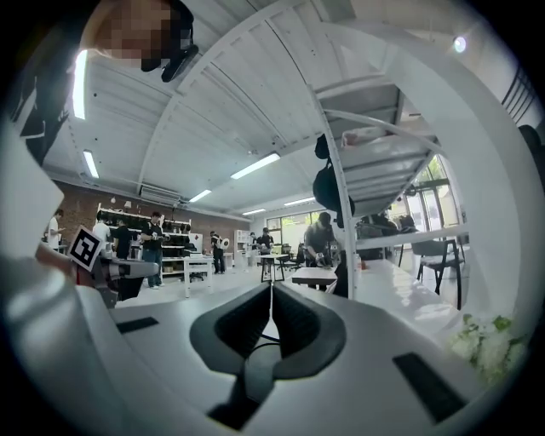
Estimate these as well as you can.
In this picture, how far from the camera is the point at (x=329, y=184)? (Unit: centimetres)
51.8

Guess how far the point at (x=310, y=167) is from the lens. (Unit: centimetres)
312.9

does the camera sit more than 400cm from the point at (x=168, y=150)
no

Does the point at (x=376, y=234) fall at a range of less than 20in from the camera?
no

